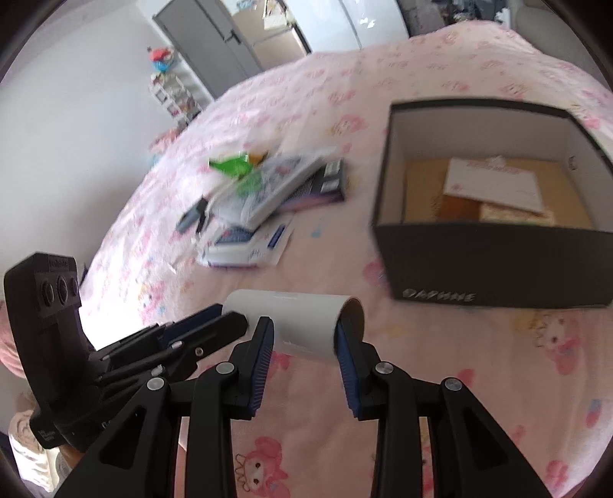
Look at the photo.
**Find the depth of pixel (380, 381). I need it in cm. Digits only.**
7.2

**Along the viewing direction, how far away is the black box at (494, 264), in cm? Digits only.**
12.8

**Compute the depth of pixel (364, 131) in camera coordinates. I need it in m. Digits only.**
0.393

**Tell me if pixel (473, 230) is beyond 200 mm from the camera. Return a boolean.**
False

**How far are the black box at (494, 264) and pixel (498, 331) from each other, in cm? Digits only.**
8.4

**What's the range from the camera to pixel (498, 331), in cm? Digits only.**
15.7

